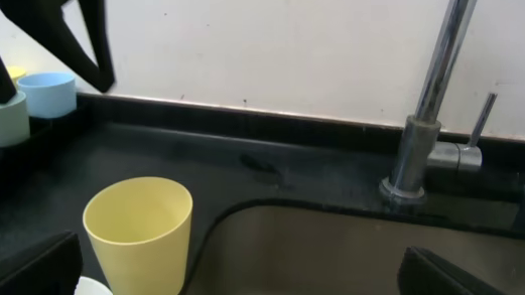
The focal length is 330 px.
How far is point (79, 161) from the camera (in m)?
0.444
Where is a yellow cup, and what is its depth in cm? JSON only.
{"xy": [137, 213], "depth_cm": 27.5}
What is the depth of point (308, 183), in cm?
41.6
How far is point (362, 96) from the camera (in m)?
0.473
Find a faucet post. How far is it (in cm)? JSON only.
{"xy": [401, 186], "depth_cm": 39.6}
